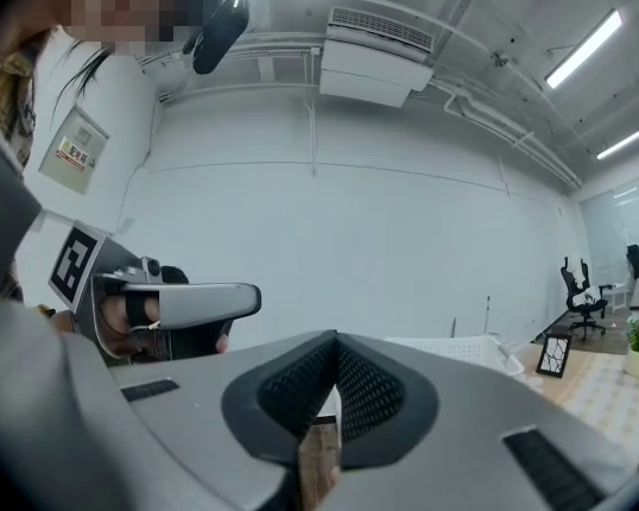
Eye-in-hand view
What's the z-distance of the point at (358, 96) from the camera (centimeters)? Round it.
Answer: 123 cm.
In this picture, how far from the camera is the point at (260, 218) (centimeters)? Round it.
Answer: 127 cm.
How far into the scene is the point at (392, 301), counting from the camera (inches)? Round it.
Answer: 50 in.
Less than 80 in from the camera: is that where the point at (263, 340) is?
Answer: Yes.
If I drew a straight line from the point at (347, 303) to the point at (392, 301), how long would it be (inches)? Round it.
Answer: 14 in.
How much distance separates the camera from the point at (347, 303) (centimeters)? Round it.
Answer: 124 cm.
